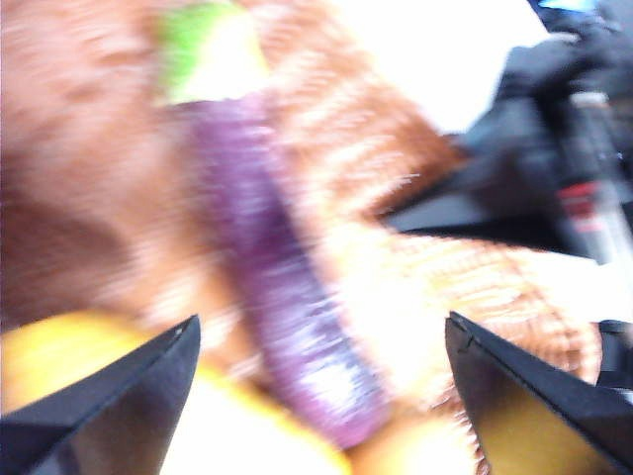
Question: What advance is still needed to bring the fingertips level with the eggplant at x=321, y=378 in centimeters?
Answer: About 2.9 cm.

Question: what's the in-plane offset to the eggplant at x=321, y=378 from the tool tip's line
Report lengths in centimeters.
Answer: Left by 0.1 cm; down by 4.0 cm.

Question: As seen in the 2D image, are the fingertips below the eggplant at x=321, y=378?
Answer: No.

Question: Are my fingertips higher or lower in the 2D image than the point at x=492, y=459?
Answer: Higher.

